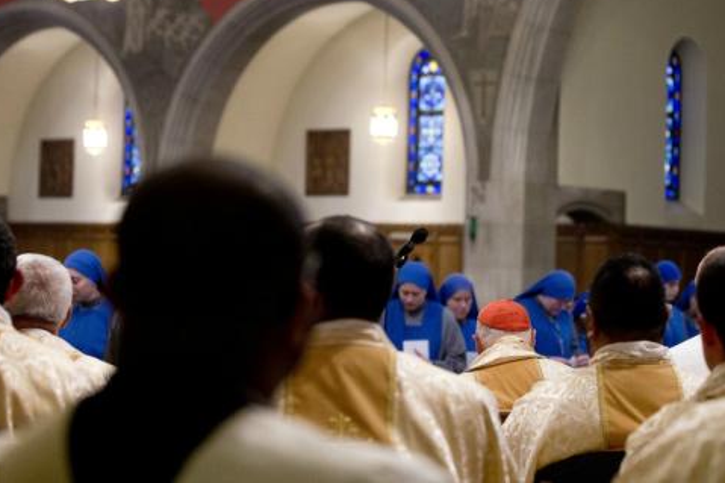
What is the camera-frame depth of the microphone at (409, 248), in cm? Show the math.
Edge pixels: (427, 229), (395, 263)
Real span parallel to the image plane ≈ 15.2 cm
Span in pixels = √((427 - 395)² + (263 - 229)²) = 47 px
Focal length ≈ 1390 px
Depth = focal length × real span / span in pixels = 1390 × 15.2 / 47 = 449.5 cm
